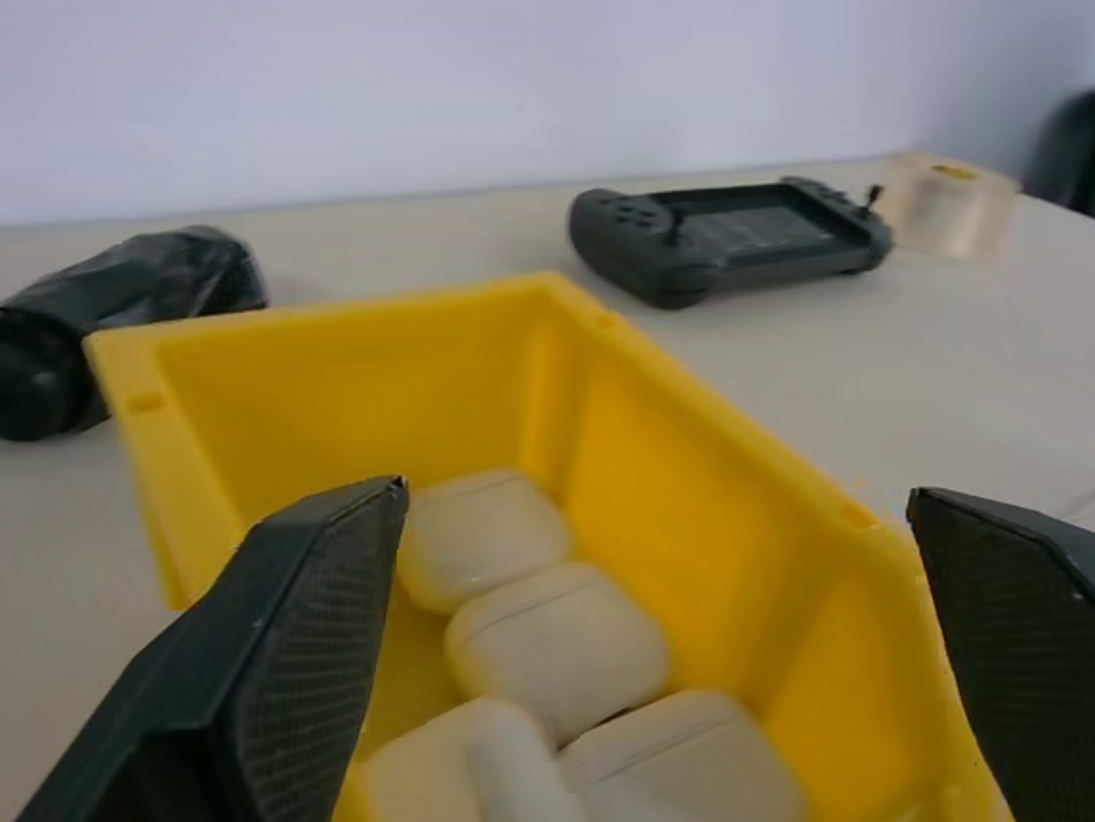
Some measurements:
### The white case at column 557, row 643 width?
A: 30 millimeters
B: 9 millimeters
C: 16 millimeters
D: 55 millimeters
D

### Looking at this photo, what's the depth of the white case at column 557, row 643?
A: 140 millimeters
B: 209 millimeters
B

